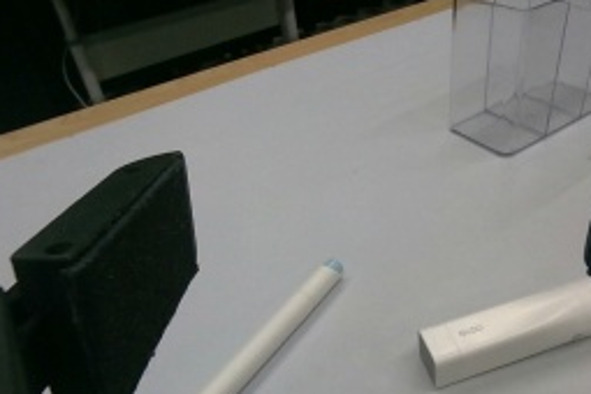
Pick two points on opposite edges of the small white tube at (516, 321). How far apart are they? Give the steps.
Actual span ≈ 2.3 cm
Endpoints: (511, 303), (528, 356)
Span in pixels = √((528 − 511)² + (356 − 303)²) = 56 px
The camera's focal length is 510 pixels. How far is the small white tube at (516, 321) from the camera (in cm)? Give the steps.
Depth = focal length × actual span ÷ span in pixels = 510 × 2.3 ÷ 56 = 20.9 cm
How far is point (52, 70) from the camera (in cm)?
170.7
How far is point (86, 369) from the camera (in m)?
0.069
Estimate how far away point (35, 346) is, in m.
0.065
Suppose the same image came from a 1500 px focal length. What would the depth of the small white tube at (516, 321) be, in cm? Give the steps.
Depth = focal length × actual span ÷ span in pixels = 1500 × 2.3 ÷ 56 = 61.6 cm
